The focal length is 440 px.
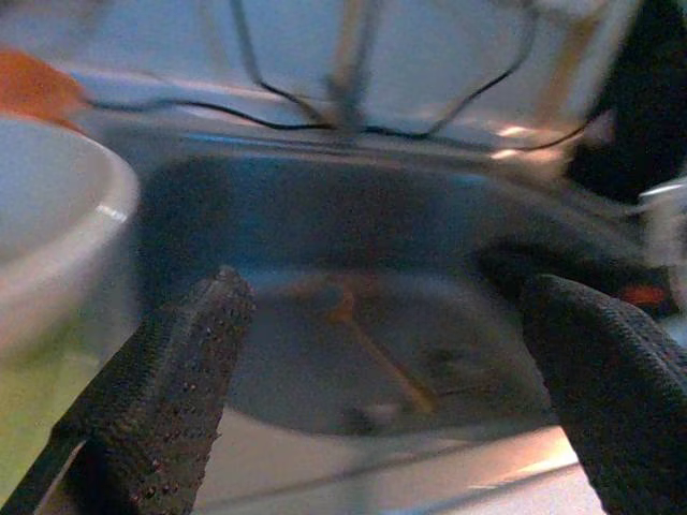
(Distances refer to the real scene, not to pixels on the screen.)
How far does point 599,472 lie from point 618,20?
68.9 cm

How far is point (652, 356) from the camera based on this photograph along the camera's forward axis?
66 millimetres

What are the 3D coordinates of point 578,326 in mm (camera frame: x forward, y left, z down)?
(81, -43, 12)

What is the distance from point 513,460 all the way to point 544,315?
4.71 inches

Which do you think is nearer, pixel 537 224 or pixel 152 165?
pixel 152 165

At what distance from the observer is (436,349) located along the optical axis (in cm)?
54.9

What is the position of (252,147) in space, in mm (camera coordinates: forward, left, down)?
(474, 104, -124)

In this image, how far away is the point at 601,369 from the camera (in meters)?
0.074

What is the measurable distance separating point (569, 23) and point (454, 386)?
1.732 feet

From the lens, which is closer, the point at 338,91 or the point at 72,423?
the point at 72,423

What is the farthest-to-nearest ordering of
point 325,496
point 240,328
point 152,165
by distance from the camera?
1. point 152,165
2. point 325,496
3. point 240,328

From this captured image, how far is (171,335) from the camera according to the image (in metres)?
0.069

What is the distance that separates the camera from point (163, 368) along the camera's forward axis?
0.063 meters

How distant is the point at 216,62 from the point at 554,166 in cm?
49.6

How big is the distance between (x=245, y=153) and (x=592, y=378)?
435 mm

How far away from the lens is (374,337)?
53.8 centimetres

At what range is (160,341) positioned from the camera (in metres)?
0.067

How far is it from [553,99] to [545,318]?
697 millimetres

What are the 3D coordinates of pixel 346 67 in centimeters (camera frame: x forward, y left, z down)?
(52.9, 0.2, -23.7)

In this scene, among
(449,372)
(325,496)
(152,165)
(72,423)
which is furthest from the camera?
(449,372)

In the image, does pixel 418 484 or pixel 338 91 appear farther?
pixel 338 91

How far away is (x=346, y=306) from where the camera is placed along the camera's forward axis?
0.565m

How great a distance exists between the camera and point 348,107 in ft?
1.726
